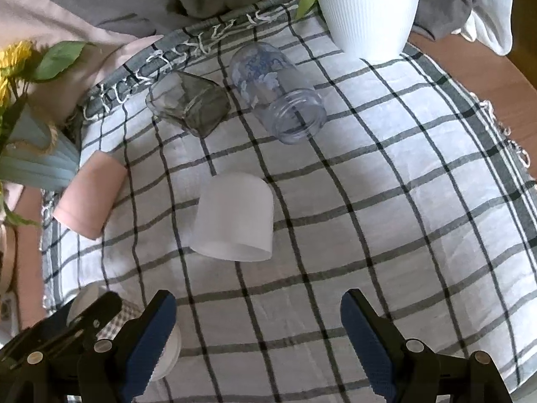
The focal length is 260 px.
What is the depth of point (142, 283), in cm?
27.4
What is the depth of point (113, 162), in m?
0.291
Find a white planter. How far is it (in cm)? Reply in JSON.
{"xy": [354, 13], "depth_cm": 20.8}
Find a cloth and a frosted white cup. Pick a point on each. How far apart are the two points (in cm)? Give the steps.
Cloth: pixel (410, 202), depth ≈ 21.5 cm
Frosted white cup: pixel (234, 220), depth ≈ 19.3 cm
Difference across the image ≈ 16.2 cm
Depth difference = 21.5 - 19.3 = 2.2 cm
Distance = sqrt(difference across the image^2 + depth difference^2) = sqrt(16.2^2 + 2.2^2) = 16.3 cm
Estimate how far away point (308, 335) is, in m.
0.211
